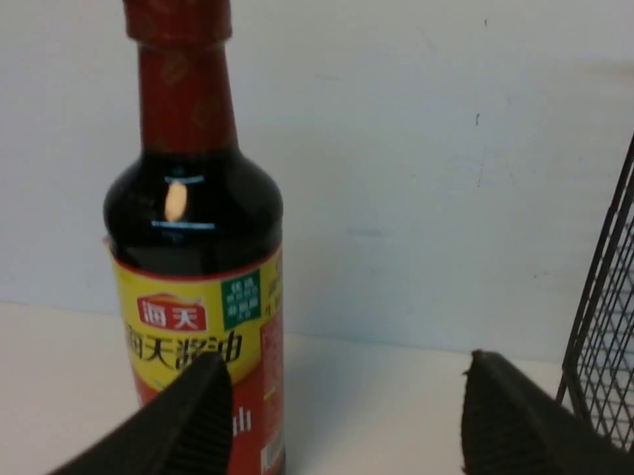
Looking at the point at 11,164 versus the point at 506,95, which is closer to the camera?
the point at 506,95

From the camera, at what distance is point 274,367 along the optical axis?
24.5 cm

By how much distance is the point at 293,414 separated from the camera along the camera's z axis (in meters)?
0.357

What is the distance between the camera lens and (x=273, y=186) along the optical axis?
22.2 cm

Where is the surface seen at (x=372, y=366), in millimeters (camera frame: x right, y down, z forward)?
(37, 86, 396)

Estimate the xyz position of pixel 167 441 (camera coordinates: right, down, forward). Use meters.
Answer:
(-0.020, 0.028, 0.082)

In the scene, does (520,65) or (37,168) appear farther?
(37,168)

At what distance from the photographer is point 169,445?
81mm

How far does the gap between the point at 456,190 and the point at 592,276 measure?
98 mm

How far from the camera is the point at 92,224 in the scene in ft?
1.254

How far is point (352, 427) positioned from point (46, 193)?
0.767 feet

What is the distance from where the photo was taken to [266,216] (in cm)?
20.9

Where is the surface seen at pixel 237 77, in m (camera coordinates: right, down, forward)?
(-0.042, -0.084, 0.317)

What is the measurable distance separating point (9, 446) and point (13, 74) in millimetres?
203

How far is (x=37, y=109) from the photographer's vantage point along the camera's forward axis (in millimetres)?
344

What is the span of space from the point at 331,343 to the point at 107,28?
23.9 centimetres

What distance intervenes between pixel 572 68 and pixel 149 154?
20.9 centimetres

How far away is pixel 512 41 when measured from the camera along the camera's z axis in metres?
0.288

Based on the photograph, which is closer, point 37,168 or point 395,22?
point 395,22

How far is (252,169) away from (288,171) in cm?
12.9

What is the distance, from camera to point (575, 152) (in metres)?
0.311
